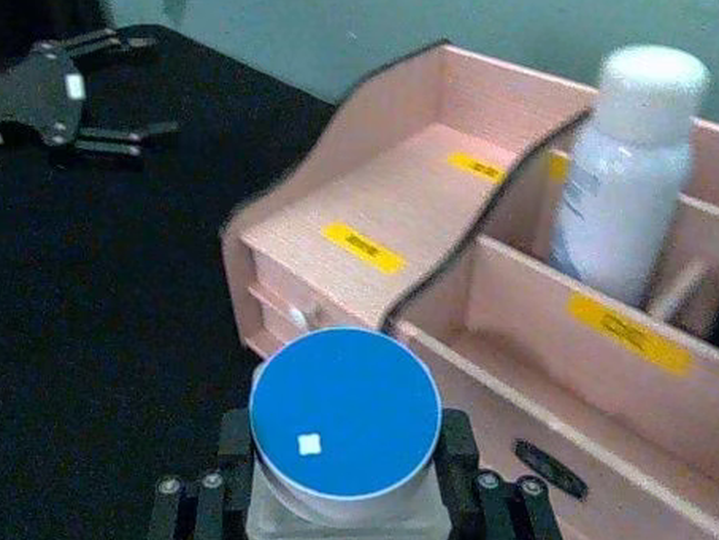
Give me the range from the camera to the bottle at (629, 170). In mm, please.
Approximately 236 mm.
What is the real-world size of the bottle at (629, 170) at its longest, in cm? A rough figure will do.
Approximately 10 cm.
